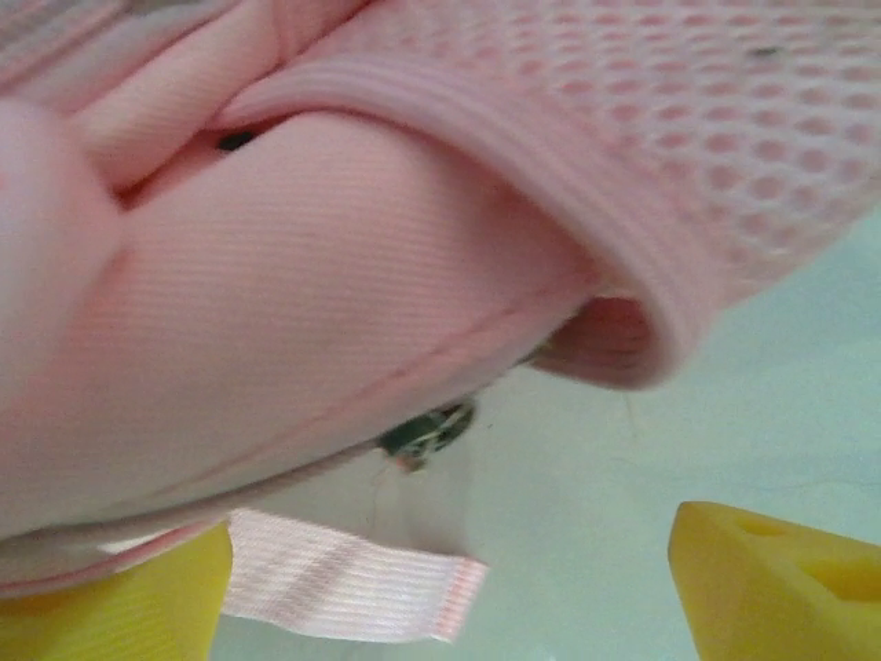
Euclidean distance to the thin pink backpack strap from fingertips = 8.6 cm
